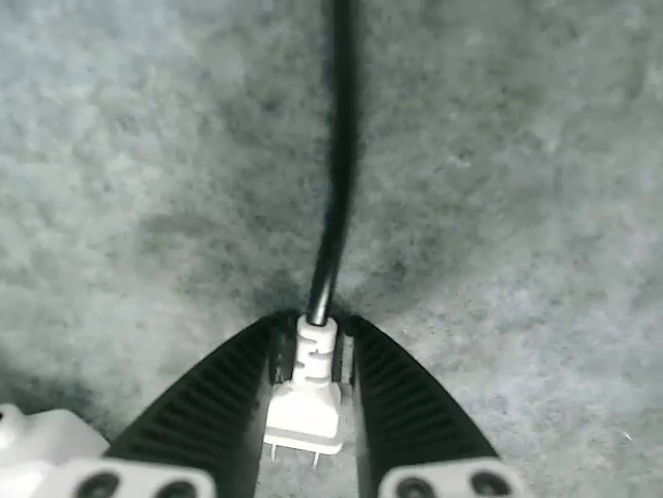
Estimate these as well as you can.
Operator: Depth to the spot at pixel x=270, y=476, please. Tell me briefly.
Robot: 155 millimeters.
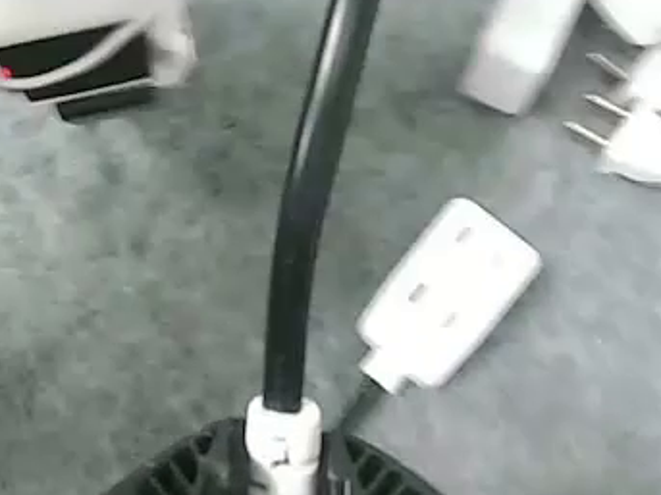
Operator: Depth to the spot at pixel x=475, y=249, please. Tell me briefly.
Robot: 243 millimeters.
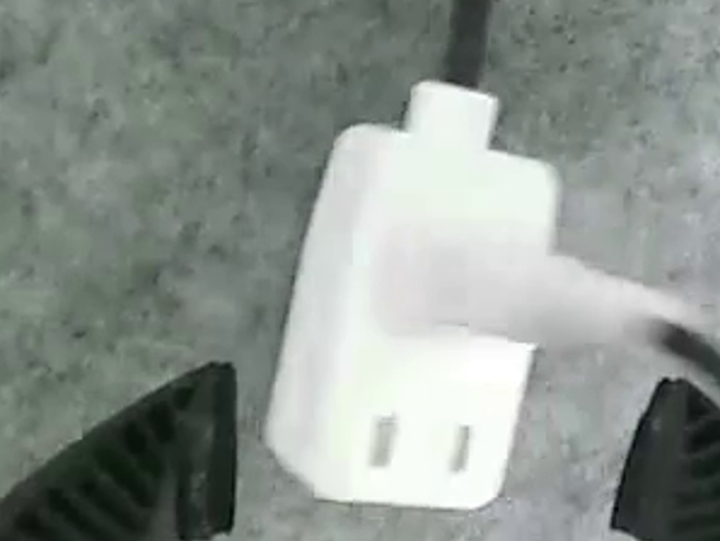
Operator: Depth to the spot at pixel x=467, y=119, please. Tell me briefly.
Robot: 135 millimeters.
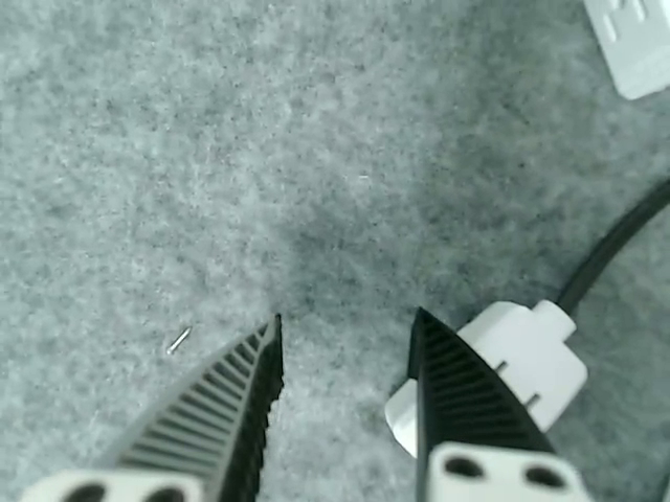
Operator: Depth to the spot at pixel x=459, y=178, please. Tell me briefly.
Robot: 136 millimeters.
